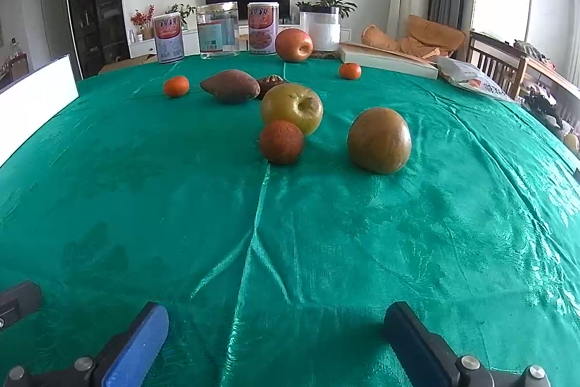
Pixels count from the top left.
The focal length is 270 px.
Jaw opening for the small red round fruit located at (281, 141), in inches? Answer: I'd put it at 1.3 in.
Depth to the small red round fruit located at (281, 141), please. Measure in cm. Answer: About 18.4 cm.
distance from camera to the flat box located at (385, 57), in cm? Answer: Close to 43.2 cm.
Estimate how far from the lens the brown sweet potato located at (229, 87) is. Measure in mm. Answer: The brown sweet potato located at (229, 87) sits about 266 mm away.
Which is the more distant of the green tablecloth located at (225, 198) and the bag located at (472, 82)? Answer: It would be the bag.
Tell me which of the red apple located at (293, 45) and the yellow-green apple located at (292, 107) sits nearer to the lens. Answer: The yellow-green apple sits closer.
